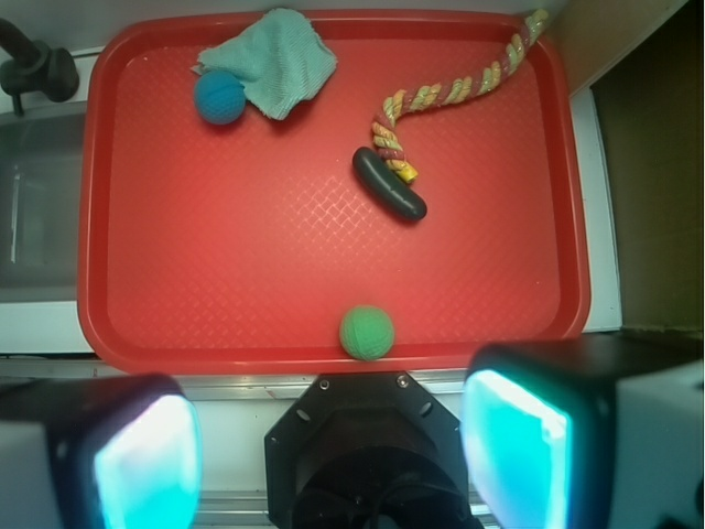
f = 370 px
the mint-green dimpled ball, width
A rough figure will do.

0.04 metres

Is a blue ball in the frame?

Yes

